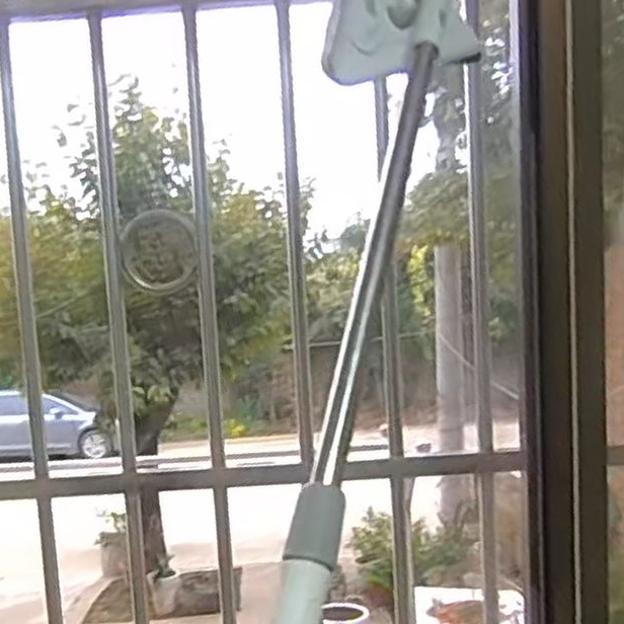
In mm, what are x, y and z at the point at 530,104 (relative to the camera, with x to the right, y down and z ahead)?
(222, -209, 857)

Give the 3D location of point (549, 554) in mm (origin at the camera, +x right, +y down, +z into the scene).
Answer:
(257, 270, 834)

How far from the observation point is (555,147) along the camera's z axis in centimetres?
83.6

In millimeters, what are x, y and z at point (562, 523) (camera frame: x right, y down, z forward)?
(267, 232, 825)

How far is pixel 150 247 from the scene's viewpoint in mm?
1076

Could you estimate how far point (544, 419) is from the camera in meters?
0.841

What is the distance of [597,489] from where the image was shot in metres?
0.812

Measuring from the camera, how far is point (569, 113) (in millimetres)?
829

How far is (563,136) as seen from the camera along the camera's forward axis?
2.727 ft

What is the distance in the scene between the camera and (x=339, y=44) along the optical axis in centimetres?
72.7

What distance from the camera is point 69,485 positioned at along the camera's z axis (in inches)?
39.31

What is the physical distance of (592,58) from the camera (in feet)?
2.713
